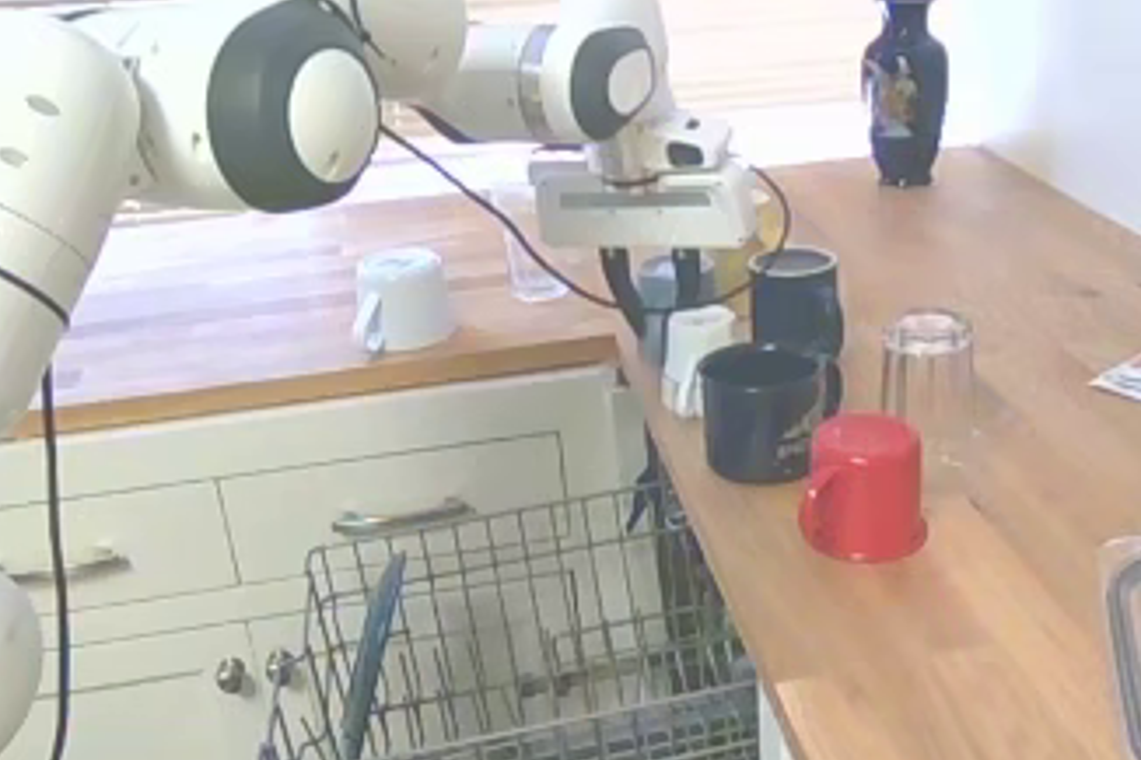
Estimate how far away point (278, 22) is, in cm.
68.6
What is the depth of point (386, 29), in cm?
80.7
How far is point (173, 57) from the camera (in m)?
0.69
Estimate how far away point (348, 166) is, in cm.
71.0
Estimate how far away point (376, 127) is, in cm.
72.5
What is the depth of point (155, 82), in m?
0.69
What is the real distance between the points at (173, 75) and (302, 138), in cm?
7.2
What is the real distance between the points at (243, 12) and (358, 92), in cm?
7.2
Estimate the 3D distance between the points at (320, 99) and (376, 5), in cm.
13.4
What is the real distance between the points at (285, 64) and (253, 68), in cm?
1.5
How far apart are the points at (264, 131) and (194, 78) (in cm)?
4.7
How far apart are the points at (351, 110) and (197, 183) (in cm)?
8.9
